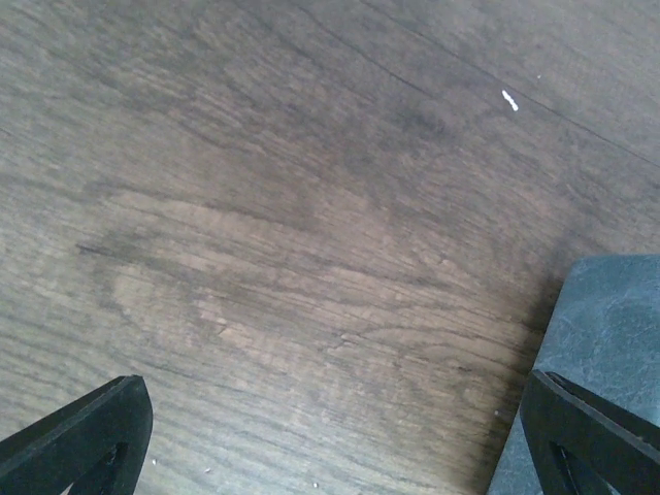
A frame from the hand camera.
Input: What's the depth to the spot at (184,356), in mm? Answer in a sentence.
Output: Looking through the camera, the spot at (184,356) is about 196 mm away.
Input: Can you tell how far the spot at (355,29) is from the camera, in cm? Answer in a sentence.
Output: The range from the camera to the spot at (355,29) is 23.1 cm.
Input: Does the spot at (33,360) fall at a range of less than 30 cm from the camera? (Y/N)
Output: Y.
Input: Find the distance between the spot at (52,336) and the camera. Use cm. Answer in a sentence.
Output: The camera sees the spot at (52,336) at a depth of 18.4 cm.
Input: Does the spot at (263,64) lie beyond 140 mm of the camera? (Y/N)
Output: Y.
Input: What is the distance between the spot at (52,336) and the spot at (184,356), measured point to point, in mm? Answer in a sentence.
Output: The vector from the spot at (52,336) to the spot at (184,356) has a length of 59 mm.
